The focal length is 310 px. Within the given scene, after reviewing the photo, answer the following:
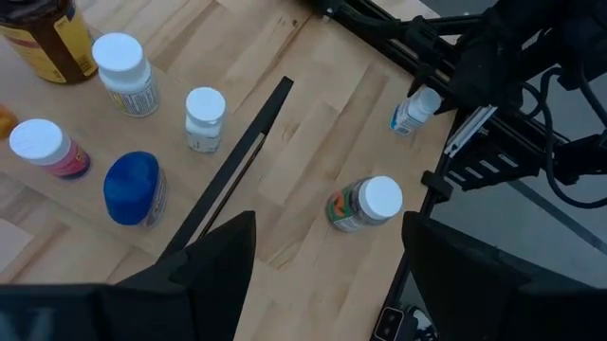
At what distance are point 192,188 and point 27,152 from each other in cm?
15.3

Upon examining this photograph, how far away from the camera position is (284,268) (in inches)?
16.53

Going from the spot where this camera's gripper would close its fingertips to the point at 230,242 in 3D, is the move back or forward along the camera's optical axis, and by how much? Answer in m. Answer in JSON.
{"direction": "back", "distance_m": 0.032}

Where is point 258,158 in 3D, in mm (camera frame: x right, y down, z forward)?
(-69, -22, 451)

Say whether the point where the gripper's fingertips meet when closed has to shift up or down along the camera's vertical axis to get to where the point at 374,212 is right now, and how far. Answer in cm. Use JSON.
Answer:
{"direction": "down", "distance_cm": 2.7}

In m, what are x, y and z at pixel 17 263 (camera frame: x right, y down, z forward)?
(-0.319, 0.100, 0.337)

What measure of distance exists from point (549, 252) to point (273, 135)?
1.907 m

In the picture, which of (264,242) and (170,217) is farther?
(264,242)

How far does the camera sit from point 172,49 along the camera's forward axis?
1.500 ft

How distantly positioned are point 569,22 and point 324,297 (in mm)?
428

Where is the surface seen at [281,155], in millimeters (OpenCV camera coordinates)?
(-37, -26, 463)

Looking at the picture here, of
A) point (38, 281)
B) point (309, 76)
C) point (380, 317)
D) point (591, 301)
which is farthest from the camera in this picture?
point (309, 76)

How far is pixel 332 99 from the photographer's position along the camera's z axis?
51.7 cm

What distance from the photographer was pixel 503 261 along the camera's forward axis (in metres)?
0.069

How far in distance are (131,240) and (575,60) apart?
1.699 feet

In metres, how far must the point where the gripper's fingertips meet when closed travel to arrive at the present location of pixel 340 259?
0.356

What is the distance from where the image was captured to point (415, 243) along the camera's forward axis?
0.095 metres

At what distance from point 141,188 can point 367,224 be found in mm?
256

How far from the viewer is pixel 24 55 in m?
0.307

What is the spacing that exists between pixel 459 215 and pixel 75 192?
1628mm

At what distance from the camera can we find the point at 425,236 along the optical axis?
3.53 inches

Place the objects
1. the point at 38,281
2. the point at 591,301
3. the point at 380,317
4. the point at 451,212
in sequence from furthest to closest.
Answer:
the point at 451,212 → the point at 380,317 → the point at 38,281 → the point at 591,301

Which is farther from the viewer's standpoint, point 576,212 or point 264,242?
point 576,212

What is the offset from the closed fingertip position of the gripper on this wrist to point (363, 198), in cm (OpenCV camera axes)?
(5.8, 1.0, 25.2)

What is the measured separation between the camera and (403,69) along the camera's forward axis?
0.584 meters

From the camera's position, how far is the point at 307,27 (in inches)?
21.39

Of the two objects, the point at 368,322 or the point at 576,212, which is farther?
the point at 576,212
